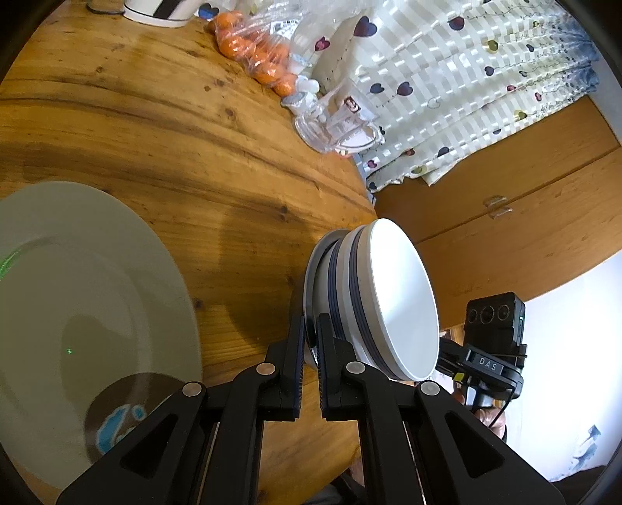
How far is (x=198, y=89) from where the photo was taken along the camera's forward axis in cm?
20.2

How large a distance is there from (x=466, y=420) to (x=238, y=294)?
0.530 ft

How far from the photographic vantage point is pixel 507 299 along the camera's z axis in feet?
0.649

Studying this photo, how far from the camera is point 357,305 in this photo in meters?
0.119

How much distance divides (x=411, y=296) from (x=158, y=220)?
0.196 meters

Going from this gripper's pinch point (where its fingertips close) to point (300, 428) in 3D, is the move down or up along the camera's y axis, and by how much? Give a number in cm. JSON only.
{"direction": "down", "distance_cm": 10.5}

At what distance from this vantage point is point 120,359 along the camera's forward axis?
0.079 m

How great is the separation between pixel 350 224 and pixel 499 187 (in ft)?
2.837

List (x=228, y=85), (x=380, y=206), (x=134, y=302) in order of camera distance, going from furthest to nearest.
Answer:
(x=380, y=206) → (x=228, y=85) → (x=134, y=302)

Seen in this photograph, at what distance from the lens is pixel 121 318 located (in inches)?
3.37

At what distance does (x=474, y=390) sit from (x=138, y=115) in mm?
419

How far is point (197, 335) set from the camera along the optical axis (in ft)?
0.348

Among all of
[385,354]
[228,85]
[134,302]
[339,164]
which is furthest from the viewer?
[339,164]

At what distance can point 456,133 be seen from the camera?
2.359ft

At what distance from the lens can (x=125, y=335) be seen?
8.4 cm

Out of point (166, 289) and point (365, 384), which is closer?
point (365, 384)

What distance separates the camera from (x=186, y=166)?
0.169 metres

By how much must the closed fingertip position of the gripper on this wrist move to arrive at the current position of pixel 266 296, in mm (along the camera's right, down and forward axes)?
(-35, -5, 60)

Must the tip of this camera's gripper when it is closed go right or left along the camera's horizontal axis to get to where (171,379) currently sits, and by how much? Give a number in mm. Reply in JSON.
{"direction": "left", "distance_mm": 65}

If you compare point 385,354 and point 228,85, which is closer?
point 385,354

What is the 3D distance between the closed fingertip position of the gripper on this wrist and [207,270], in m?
0.082

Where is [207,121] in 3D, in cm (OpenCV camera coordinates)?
(-10.6, -14.4, 20.1)

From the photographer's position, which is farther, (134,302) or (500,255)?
(500,255)

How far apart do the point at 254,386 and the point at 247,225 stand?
15.5cm

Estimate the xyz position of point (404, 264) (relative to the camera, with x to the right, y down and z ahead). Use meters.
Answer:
(0.074, 0.003, 0.176)

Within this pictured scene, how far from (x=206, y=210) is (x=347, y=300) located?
12.8cm

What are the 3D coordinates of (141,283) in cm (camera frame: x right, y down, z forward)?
(-8.2, 1.1, 9.6)
